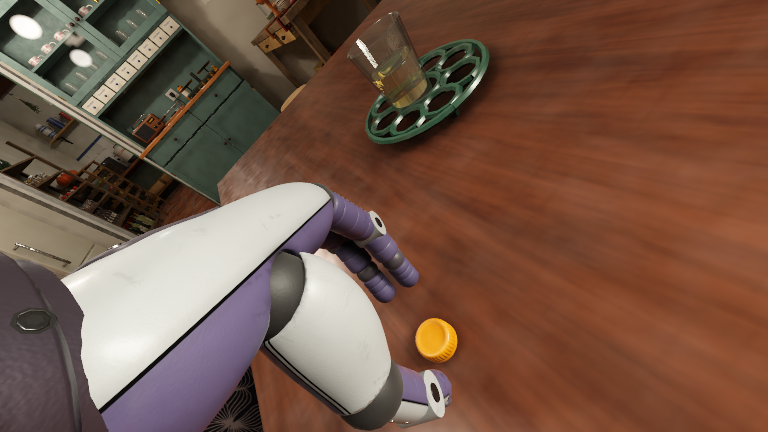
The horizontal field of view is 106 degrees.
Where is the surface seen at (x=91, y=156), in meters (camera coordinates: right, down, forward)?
(-5.513, -1.122, 5.507)

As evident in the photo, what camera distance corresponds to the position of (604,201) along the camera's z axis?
0.187 metres

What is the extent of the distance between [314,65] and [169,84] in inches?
57.77

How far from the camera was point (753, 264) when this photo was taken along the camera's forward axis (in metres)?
0.133

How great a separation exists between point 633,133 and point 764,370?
146 millimetres

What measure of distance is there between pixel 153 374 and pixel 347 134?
47.4 cm

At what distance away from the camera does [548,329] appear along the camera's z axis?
0.166m

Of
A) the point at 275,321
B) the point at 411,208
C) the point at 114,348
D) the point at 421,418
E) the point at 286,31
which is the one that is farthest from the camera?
the point at 286,31

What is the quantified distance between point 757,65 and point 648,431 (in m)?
0.222

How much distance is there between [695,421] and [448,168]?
227 millimetres

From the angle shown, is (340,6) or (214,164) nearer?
(340,6)

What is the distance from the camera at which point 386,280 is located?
201mm

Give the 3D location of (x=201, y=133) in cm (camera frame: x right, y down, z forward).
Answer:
(-167.9, -75.9, 268.9)

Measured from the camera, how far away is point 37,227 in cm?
256.7

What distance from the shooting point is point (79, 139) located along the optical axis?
5347 millimetres

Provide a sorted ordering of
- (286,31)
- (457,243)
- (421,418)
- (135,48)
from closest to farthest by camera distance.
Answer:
1. (421,418)
2. (457,243)
3. (286,31)
4. (135,48)

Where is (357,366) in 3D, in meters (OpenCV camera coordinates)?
(-0.008, 0.044, 0.085)

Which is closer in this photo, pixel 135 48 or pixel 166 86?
pixel 135 48

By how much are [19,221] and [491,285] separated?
3912 mm

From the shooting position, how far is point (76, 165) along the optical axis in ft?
17.341

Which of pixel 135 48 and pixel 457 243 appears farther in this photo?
pixel 135 48

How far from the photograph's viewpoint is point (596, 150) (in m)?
0.209

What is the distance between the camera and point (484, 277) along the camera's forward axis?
0.207 meters
